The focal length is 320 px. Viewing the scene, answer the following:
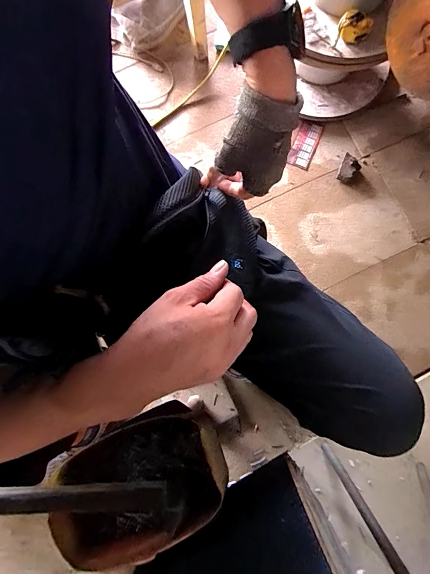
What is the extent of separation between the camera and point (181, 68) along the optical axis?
3.233ft

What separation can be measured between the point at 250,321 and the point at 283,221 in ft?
2.146

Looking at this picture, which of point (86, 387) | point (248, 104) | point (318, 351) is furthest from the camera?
point (318, 351)

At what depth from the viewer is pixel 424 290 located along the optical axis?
0.834m

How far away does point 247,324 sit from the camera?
30.1 centimetres

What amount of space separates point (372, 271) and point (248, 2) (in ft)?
2.472

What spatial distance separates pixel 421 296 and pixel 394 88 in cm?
62.8

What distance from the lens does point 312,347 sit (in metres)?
0.401

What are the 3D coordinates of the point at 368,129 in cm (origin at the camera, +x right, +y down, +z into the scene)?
(46.3, -47.3, 89.2)

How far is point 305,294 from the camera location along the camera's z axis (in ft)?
1.394

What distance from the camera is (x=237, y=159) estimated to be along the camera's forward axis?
13.31 inches

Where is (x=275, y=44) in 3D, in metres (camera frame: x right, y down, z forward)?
(0.055, -0.219, 0.268)

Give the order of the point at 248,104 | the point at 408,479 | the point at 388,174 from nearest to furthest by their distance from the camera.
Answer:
the point at 248,104, the point at 408,479, the point at 388,174

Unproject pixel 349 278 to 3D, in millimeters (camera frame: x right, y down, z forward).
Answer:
(375, -26, 856)

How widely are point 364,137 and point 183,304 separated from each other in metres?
0.902

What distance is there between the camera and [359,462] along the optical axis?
2.570ft

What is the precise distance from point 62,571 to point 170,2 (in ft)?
5.091

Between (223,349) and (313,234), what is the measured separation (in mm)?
697

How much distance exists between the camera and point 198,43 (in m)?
0.933

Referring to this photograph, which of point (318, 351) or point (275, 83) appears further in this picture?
point (318, 351)

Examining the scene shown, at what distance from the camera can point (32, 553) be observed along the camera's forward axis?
0.852 metres

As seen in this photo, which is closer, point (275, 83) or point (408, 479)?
point (275, 83)

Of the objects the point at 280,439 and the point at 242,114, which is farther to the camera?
the point at 280,439
